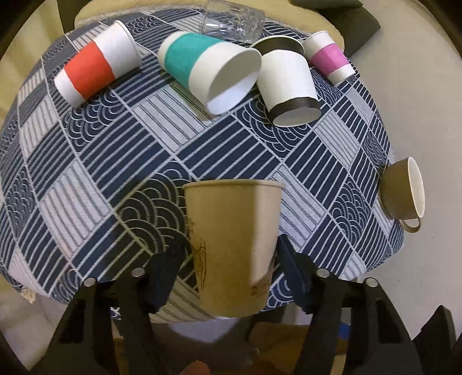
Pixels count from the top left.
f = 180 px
1. I'm about to grab the tan paper cup at (x=232, y=247). How wide is it? Report lengths in inches. Tell me briefly.
The tan paper cup at (x=232, y=247): about 2.0 inches.
2. Work out which of the black-rimmed cup at (x=288, y=84) and the tan paper cup at (x=232, y=247) is closer to the camera. Answer in a sentence.
That's the tan paper cup.
3. From where this photo was taken, how far away is the blue patterned tablecloth at (x=115, y=161)? Report lengths in inches. Tell me briefly.
5.4 inches from the camera.
4. Where along the depth axis is the teal cup at (x=208, y=69), counting from the camera? Report lengths in inches. Tell me briefly.
Looks like 4.3 inches.
5. Report the depth value at the pink cup at (x=329, y=56). Report lengths in inches. Answer in a sentence.
I'd say 7.5 inches.
